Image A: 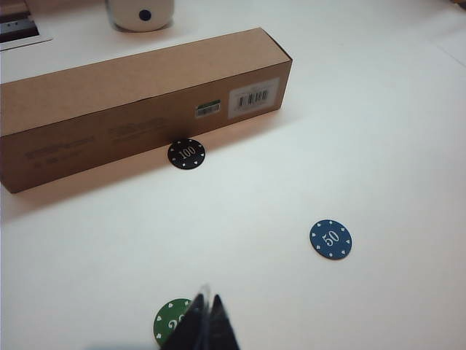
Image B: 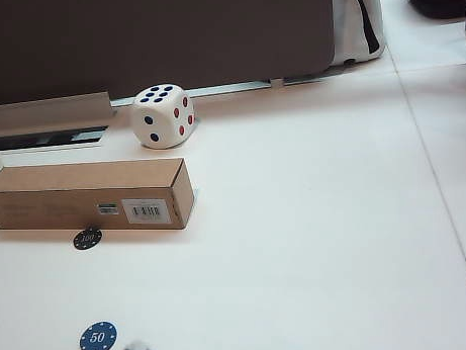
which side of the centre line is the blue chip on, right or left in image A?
Right
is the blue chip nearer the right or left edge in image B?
Left
